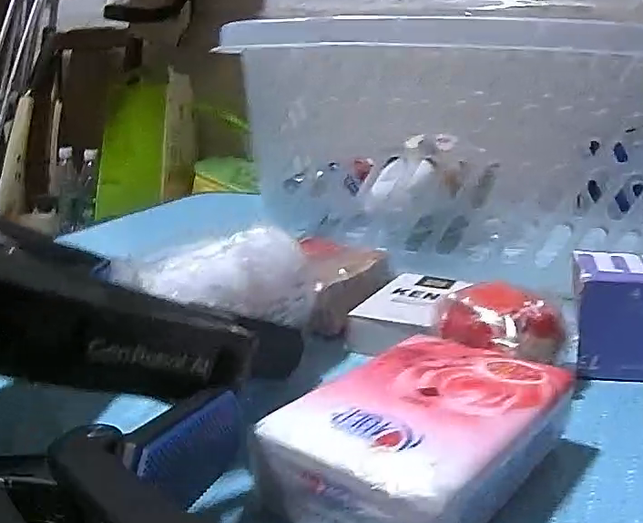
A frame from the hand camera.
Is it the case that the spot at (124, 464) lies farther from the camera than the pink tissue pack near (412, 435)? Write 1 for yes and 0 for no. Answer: 0
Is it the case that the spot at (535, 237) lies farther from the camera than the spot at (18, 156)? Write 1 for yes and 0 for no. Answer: 0
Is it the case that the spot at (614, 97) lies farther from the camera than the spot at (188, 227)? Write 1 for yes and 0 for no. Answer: 0
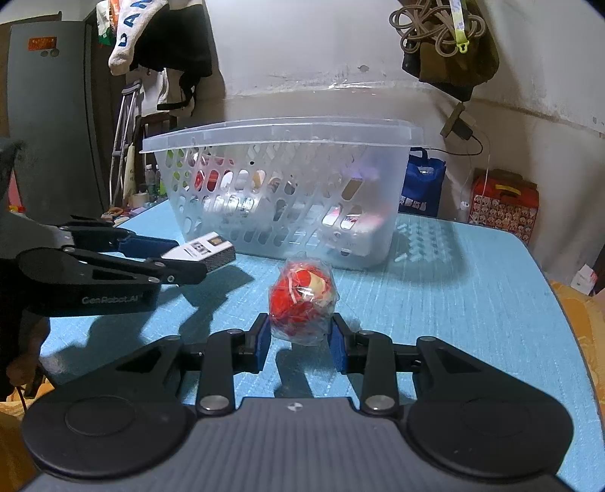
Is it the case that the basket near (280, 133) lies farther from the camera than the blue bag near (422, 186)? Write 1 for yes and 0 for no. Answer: 0
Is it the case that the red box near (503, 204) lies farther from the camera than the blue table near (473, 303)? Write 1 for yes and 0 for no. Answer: 1
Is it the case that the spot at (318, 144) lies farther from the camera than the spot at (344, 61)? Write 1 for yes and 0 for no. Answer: 0
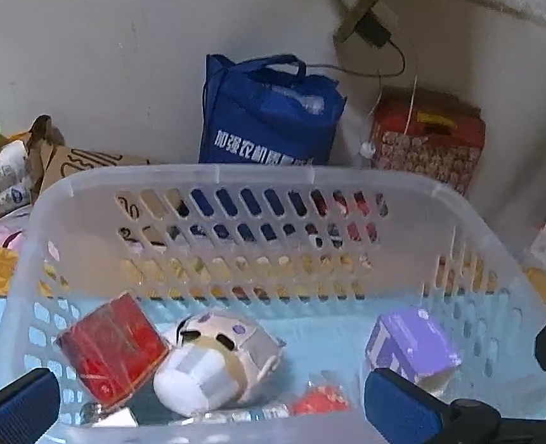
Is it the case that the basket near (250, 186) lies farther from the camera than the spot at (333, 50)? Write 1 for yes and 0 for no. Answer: 0
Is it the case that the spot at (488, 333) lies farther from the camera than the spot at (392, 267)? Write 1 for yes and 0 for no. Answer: 0
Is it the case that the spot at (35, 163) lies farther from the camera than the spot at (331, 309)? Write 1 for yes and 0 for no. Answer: 1
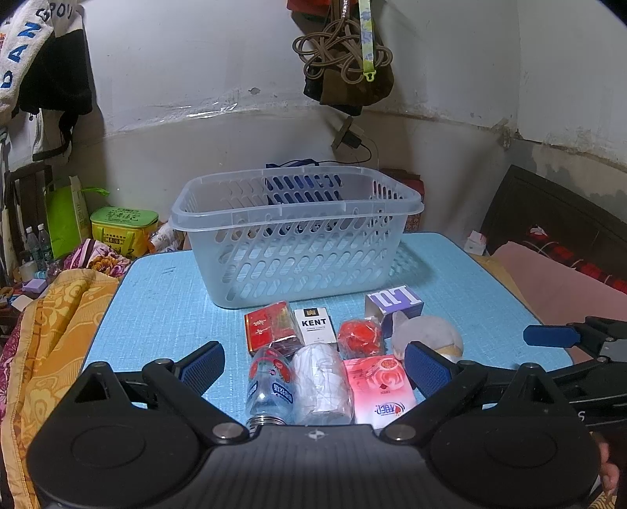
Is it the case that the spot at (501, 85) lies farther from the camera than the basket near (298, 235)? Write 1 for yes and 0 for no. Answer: 1
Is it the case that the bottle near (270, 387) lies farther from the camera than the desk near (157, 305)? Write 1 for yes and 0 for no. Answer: 0
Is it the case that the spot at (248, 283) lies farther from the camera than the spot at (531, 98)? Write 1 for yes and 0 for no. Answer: 0
